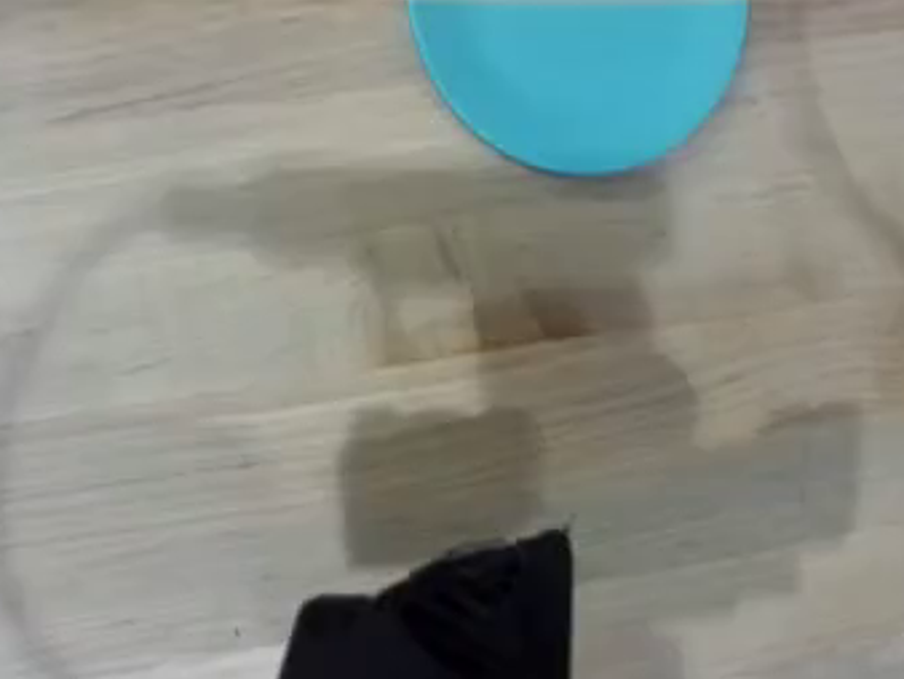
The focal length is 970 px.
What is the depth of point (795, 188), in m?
0.354
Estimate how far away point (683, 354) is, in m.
0.357
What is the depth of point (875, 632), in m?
0.391
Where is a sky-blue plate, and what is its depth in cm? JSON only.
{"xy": [579, 70], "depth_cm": 32.8}
